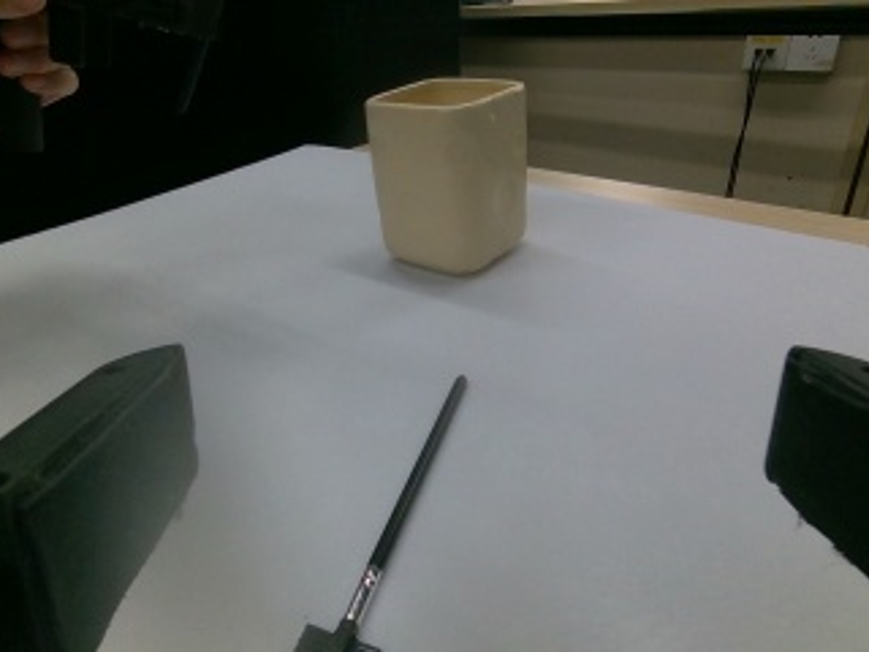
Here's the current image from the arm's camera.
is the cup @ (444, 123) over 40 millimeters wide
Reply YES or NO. YES
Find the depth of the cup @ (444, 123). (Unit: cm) 33.2 centimeters
